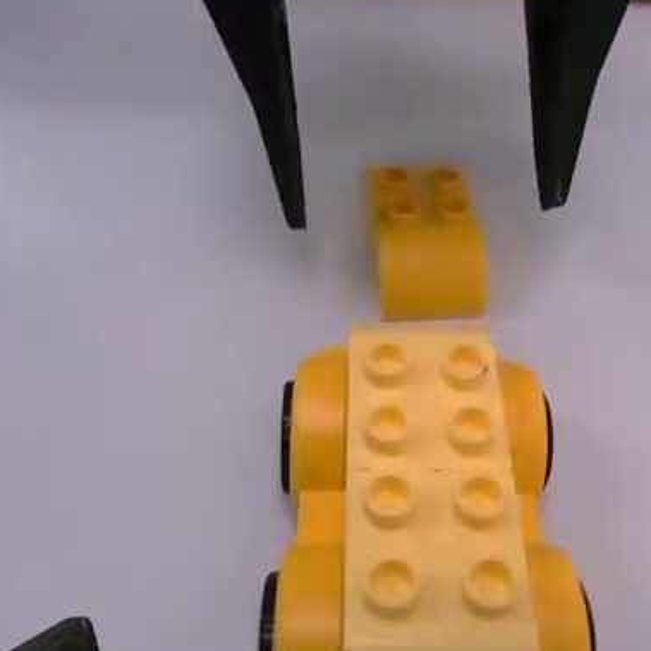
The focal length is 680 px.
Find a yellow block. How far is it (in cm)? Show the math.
Location: (428, 236)
Edges: (376, 245), (484, 238)
Span in pixels = sqrt((484 - 376)^2 + (245 - 238)^2) = 108 px
Physical span ≈ 3.2 cm
Distance from the camera = focal length * physical span / span in pixels = 680 * 3.2 / 108 = 20.1 cm
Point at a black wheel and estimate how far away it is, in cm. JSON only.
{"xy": [272, 579], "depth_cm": 12.3}
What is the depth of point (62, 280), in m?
0.204
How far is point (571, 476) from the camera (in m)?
0.176
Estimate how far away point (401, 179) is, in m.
0.215
